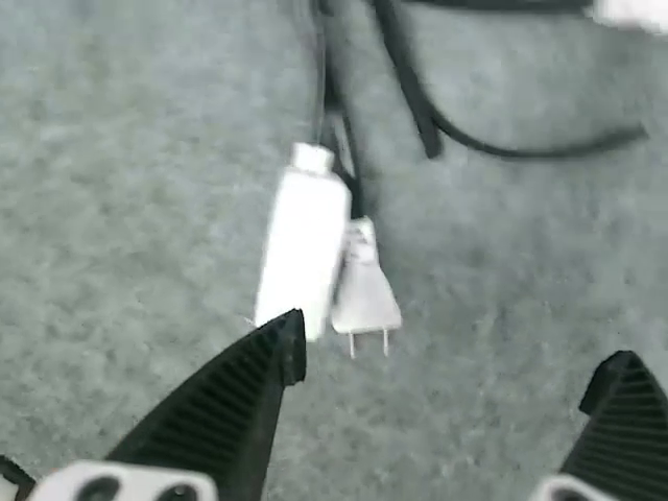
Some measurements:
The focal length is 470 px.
How far from the camera would you say the white outlet block at pixel 304,243 is? -> 13 cm
Estimate how far from the lens the loose plug at pixel 365,299 is. -> 16 cm
Between the spot at pixel 283,447 and the loose plug at pixel 365,299, how far is it? -> 8 cm
Quick one: depth of the spot at pixel 283,447? -> 19 cm
